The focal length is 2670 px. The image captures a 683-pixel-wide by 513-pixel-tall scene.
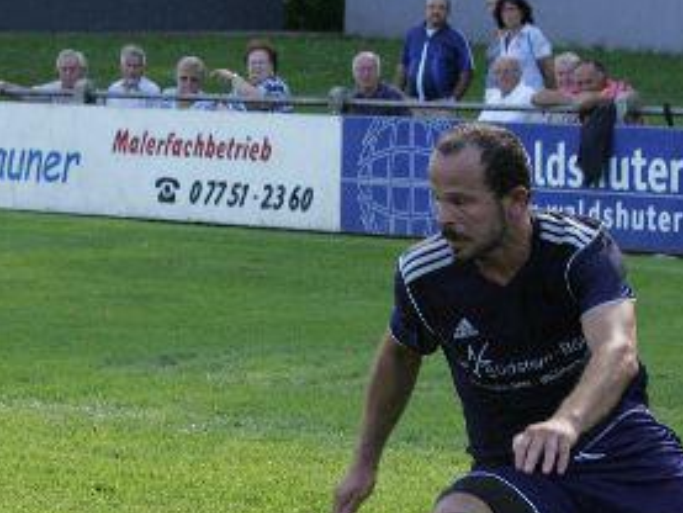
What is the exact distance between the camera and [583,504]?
252 inches

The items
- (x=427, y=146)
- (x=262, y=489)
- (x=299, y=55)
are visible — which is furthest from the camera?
(x=299, y=55)

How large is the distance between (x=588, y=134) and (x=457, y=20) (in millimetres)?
20642

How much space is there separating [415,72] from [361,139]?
139 centimetres

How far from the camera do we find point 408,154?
1993cm

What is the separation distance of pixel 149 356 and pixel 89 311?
77.9 inches

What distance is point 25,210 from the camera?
22309mm

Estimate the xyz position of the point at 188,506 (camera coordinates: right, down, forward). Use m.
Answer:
(-0.55, 0.90, 9.55)

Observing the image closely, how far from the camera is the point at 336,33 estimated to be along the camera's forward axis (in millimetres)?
41529

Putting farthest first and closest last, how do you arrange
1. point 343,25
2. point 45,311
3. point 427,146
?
point 343,25
point 427,146
point 45,311

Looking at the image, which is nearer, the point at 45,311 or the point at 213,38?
the point at 45,311

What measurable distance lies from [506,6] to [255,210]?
2581 mm

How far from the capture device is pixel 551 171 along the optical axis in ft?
63.6

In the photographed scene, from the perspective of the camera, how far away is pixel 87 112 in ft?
72.1

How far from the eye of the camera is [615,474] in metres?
6.39

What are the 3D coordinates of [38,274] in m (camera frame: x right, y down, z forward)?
(-2.00, 0.12, 17.56)

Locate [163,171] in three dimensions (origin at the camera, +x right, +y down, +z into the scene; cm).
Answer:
(-143, -68, 2146)

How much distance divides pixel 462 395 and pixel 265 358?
7053 millimetres

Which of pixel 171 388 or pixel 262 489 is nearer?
pixel 262 489

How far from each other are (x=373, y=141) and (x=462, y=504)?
1393cm

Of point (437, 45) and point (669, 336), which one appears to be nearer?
point (669, 336)

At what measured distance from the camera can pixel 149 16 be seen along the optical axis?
39820 millimetres

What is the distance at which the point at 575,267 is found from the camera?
6332 millimetres
